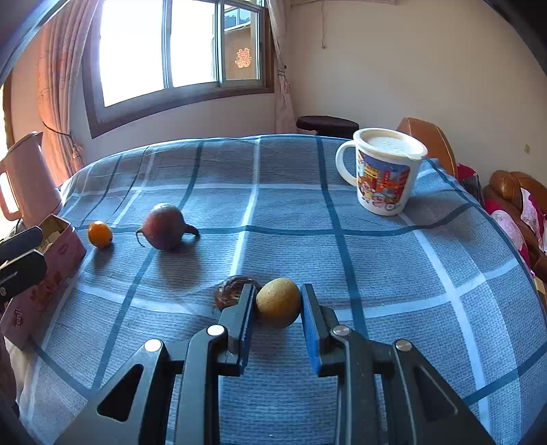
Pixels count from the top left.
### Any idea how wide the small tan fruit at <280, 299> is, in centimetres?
2.4

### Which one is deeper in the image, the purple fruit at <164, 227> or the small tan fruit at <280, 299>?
purple fruit

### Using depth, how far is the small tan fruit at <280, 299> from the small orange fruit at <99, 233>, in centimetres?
25.3

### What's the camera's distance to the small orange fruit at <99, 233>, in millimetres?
202

